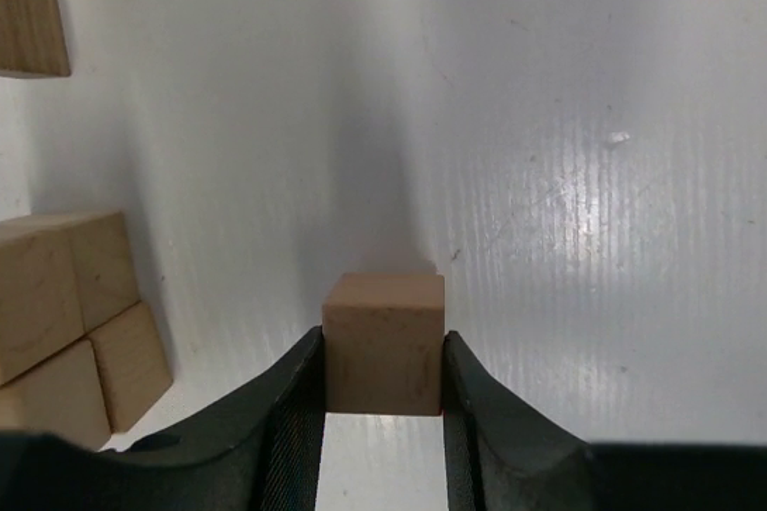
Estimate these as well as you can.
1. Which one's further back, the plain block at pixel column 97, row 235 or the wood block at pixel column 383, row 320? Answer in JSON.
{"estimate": "plain block"}
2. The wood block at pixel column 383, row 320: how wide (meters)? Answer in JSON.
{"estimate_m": 0.027}
